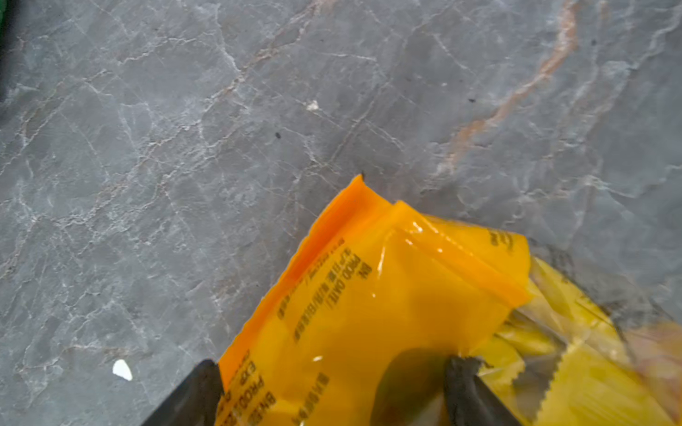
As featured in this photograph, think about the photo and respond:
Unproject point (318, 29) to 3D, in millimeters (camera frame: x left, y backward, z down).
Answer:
(12, -159, -89)

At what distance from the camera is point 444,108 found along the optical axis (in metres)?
0.150

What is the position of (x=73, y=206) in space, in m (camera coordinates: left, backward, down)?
(0.154, -0.171, -0.004)

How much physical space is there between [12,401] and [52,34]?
0.201 metres

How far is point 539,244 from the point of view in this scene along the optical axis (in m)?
0.143

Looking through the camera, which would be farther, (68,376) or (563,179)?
(68,376)

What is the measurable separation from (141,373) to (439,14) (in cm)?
22.9

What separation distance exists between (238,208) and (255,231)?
14 millimetres

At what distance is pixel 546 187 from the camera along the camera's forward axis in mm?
144

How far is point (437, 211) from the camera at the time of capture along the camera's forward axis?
0.148m

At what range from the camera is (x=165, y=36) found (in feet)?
0.555

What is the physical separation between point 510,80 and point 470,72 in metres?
0.018

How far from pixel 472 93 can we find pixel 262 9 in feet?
0.382

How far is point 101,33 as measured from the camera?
0.174 meters

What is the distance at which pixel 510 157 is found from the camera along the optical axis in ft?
0.479

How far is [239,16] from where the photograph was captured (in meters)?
0.165

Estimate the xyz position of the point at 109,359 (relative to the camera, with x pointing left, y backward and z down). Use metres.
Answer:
(0.125, -0.164, 0.074)

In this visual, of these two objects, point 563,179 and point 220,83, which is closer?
point 563,179

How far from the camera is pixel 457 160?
0.149 metres

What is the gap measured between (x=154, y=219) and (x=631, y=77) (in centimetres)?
23.6
